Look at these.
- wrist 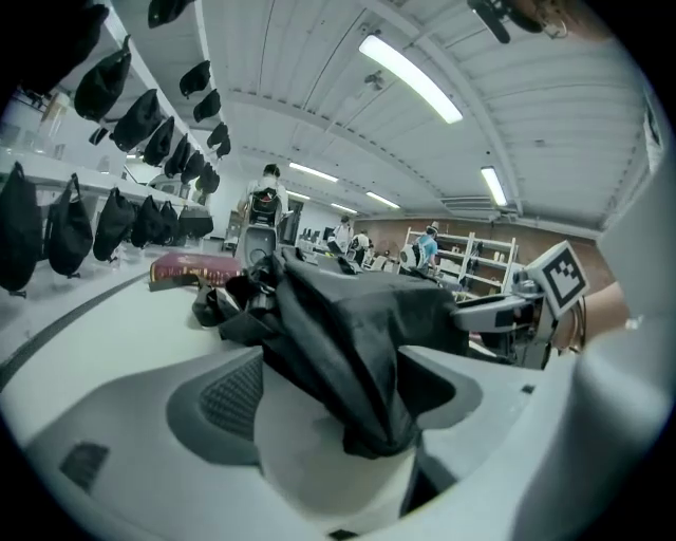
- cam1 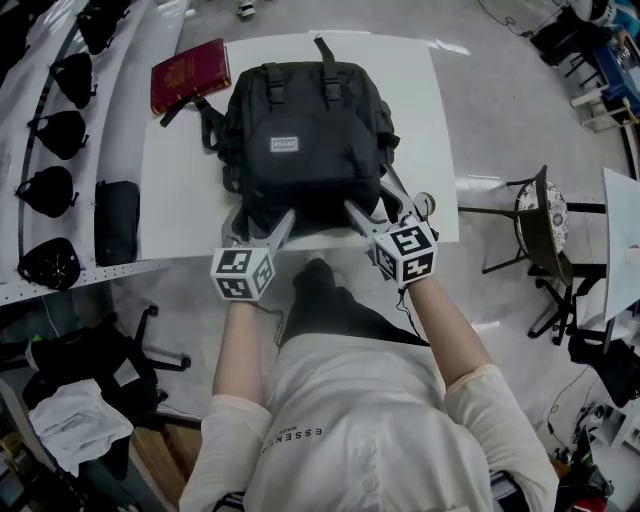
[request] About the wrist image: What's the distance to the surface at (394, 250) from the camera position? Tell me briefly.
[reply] That's 479cm.
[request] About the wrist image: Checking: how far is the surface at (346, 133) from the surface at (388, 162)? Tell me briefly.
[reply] It's about 96cm.
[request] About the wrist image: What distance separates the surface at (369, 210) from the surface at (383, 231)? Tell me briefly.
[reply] 117cm or so.
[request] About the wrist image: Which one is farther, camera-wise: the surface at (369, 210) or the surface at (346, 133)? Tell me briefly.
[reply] Looks like the surface at (369, 210).
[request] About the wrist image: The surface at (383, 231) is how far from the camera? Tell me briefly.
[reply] Somewhere near 516cm.
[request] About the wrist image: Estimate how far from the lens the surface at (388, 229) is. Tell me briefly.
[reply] It's about 505cm away.
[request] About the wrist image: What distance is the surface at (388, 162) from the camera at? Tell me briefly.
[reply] Depth: 265cm.
